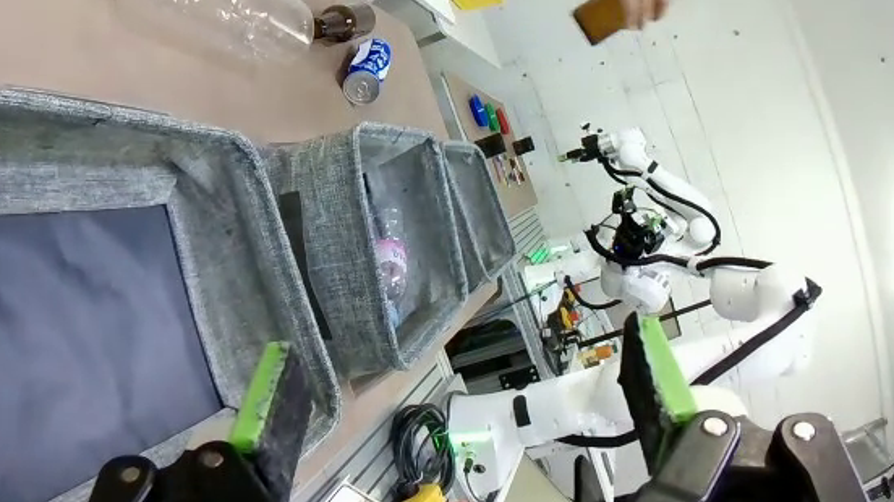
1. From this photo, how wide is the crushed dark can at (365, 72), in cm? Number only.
5.8
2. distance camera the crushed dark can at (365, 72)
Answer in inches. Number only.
31.1
